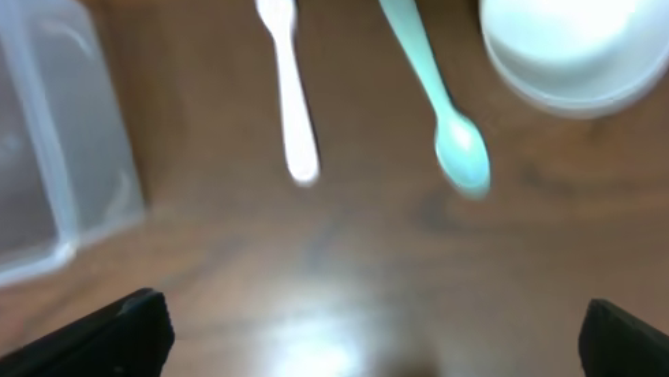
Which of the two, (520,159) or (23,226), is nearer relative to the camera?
(520,159)

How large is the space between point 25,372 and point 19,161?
0.331 m

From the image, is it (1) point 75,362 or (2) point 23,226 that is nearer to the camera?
(1) point 75,362

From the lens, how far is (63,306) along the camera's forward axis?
1.147ft

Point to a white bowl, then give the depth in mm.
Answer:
(582, 8), 284 mm

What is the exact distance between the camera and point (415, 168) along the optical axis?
311 millimetres

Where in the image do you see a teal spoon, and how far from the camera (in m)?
(434, 81), 0.296 m

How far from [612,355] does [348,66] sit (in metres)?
0.261

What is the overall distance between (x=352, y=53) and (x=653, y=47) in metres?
0.191

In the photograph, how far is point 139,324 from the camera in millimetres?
90

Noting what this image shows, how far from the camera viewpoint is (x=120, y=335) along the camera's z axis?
84 millimetres

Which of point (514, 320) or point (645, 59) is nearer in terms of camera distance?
point (645, 59)

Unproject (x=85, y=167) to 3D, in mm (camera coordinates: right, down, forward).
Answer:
(-136, -12, 253)

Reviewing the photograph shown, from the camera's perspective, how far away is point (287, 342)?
0.335 metres

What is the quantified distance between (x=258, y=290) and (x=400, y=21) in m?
0.217

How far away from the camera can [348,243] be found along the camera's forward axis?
12.68 inches

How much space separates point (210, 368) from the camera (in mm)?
343

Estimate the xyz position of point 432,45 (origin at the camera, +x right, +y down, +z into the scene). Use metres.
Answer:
(0.068, -0.099, 0.300)

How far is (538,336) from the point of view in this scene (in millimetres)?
314
